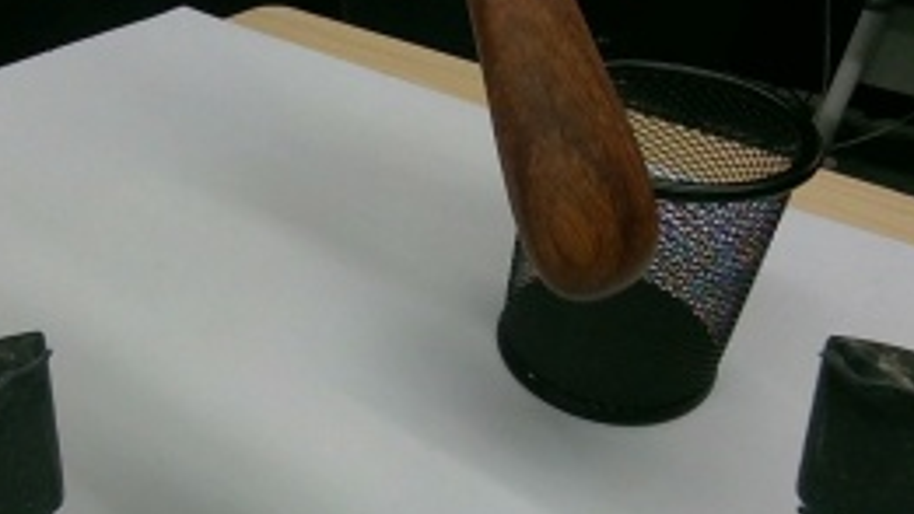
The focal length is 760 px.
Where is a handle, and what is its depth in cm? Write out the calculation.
Pixel: (579, 190)
Edges: (489, 104), (604, 71)
Apparent span = √((604 - 489)² + (104 - 71)²) = 120 px
Actual span ≈ 2.3 cm
Depth = focal length · actual span / apparent span = 760 · 2.3 / 120 = 14.6 cm
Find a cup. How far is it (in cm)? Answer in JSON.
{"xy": [614, 354], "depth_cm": 25.1}
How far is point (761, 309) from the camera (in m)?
0.316
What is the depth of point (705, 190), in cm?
20.4
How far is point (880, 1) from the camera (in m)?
1.326
